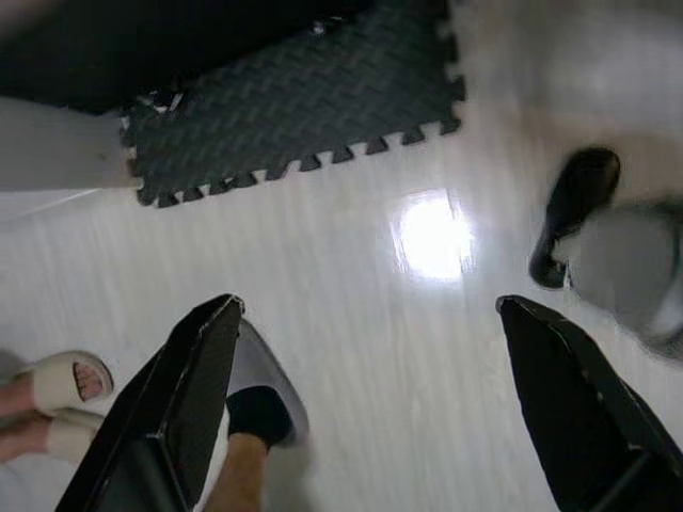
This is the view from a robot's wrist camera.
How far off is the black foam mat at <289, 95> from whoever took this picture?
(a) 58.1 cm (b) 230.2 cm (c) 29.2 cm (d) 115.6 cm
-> a
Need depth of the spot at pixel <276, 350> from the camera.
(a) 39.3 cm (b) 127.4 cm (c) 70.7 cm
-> c
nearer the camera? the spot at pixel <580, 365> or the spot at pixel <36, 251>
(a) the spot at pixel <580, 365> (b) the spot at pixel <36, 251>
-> a
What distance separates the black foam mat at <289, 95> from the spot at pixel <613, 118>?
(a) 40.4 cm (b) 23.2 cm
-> a
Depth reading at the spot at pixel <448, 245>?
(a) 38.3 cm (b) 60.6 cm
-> b
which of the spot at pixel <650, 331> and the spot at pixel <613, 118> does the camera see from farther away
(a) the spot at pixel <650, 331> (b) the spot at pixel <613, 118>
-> b
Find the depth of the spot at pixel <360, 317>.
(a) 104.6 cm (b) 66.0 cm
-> b
